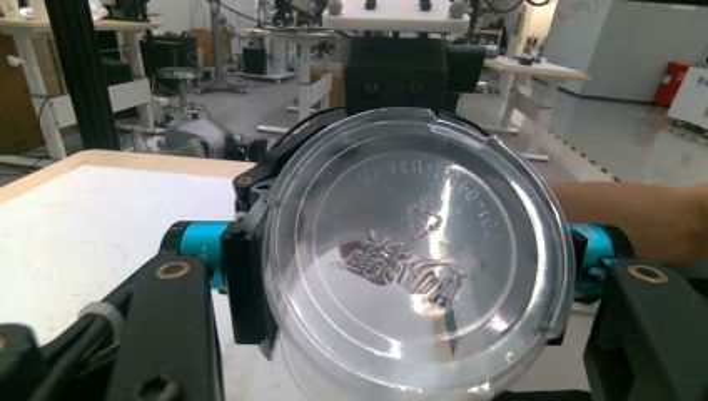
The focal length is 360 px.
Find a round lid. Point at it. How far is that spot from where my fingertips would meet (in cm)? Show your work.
Where the fingertips would meet: pixel (385, 224), depth ≈ 11.4 cm
Round lid: pixel (419, 254), depth ≈ 8.7 cm
Ahead = object depth - fingertip depth = 8.7 - 11.4 = -2.7 cm
Right of the fingertips ≈ 0.6 cm
Down from the fingertips ≈ 0.6 cm
Total distance = √(ahead² + right² + down²) = √((-2.7)² + 0.6² + 0.6²) = 2.8 cm
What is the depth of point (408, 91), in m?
0.160
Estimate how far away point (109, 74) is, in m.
2.197
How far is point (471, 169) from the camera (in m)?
0.091
